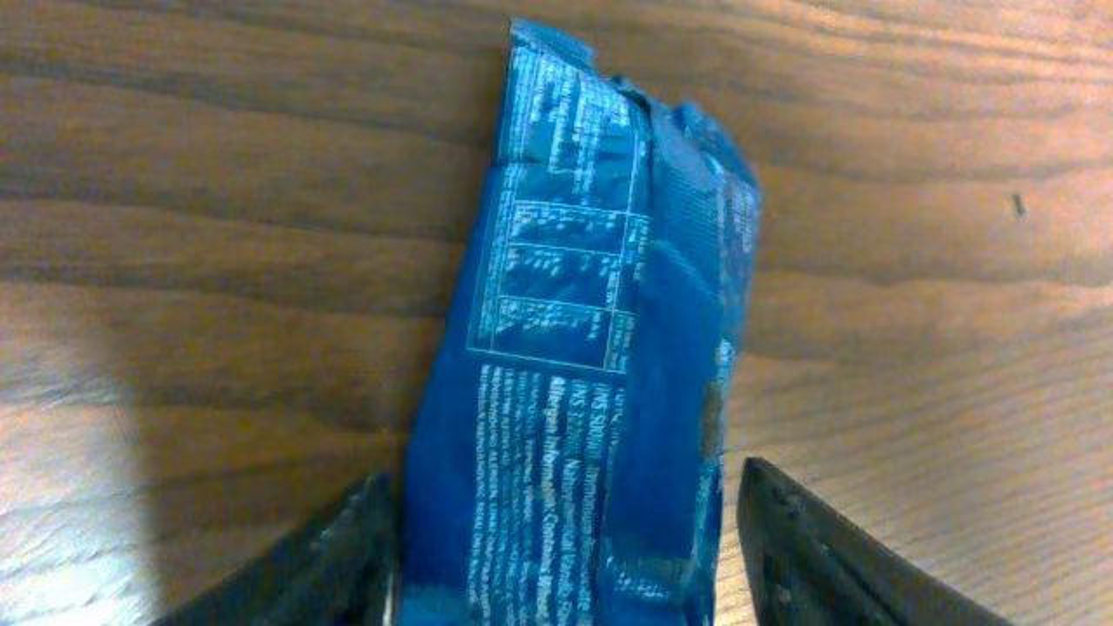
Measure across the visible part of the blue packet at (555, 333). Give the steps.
Real size ≈ 4.3 cm
Edges: (447, 321), (735, 354)
Size in pixels = √((735 − 447)² + (354 − 321)²) = 290 px
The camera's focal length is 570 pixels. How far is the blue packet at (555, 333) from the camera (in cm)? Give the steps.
Distance = focal length × real size ÷ size in pixels = 570 × 4.3 ÷ 290 = 8.5 cm
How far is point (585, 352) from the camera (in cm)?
8.0
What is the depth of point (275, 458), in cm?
9.3
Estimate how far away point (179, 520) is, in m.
0.088
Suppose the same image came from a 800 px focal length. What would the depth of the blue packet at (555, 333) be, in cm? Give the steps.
Distance = focal length × real size ÷ size in pixels = 800 × 4.3 ÷ 290 = 11.9 cm
